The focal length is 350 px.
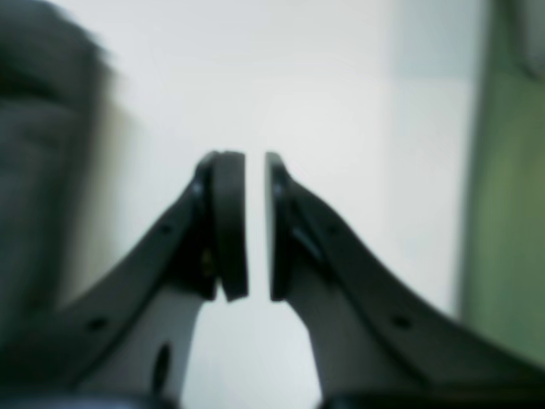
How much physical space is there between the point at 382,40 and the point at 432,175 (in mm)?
134

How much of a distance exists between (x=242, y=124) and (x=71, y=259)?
0.494ft

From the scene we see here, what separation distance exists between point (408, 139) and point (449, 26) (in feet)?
0.46

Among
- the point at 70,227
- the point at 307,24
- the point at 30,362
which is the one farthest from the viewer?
the point at 307,24

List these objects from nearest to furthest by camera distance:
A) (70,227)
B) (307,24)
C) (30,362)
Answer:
(30,362) < (70,227) < (307,24)

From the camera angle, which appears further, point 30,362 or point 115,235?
point 115,235

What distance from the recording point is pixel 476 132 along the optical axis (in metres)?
0.36

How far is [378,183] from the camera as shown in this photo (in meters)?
0.31

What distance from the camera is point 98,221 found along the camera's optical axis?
0.728 ft

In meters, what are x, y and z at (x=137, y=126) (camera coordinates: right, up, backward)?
(-0.093, 0.054, -0.238)

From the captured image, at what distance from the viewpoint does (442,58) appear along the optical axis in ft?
1.17

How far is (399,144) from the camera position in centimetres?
32.5

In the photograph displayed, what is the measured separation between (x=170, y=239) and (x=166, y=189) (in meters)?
0.17

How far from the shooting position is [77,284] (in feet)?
0.69

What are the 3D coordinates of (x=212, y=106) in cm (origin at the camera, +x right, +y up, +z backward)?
(-4.5, 7.4, -26.1)

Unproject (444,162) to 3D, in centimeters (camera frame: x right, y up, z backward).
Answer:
(16.2, 4.0, -34.2)

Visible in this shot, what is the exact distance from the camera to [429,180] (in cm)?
33.3

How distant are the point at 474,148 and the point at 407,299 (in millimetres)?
350

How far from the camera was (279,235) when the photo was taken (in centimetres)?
9.5

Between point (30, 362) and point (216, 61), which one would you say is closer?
point (30, 362)

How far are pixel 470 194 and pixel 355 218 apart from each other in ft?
0.44

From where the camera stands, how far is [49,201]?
202 millimetres
